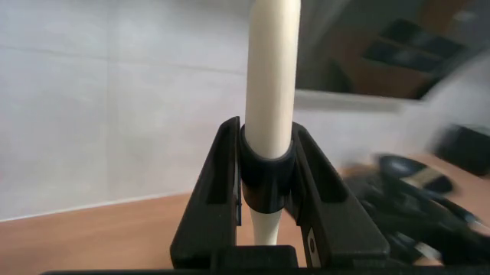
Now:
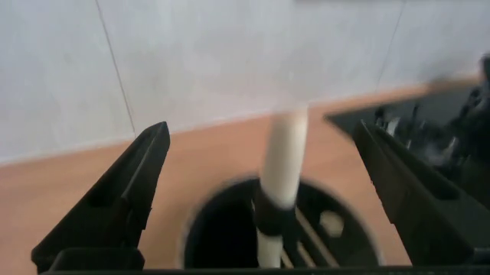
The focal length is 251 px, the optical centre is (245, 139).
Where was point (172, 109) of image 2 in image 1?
[146, 180]
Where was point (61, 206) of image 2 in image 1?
out of view
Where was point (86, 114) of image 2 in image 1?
[67, 182]
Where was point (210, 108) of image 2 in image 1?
[178, 180]
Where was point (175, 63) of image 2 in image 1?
[157, 144]
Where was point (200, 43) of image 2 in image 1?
[181, 131]
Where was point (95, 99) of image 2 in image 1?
[79, 170]
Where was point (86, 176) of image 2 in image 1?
[63, 245]
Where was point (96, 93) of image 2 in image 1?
[82, 165]
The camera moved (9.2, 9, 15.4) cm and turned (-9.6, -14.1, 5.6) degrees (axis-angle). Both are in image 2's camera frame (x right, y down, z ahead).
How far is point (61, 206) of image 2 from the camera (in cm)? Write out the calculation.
In image 1: out of view, so can't triangulate
Depth ≈ 44.6 cm
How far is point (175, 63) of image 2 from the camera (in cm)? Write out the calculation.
In image 1: (157, 144)
Lens distortion: small
Corrected for the turn = (157, 144) rotated by (9.6, 14.1, -5.6) degrees = (221, 108)
Parallax in x = 221 − 175 = 46 px
Pixels from centre = 221 − 245 = -24 px
Depth = (focal length × move right − pixels from centre × move ahead) / parallax = (251 × 9.2 − (-24) × 15.4) / 46 = (2309.2 − (-369.6)) / 46 = 2678.8 / 46 = 58.2 cm
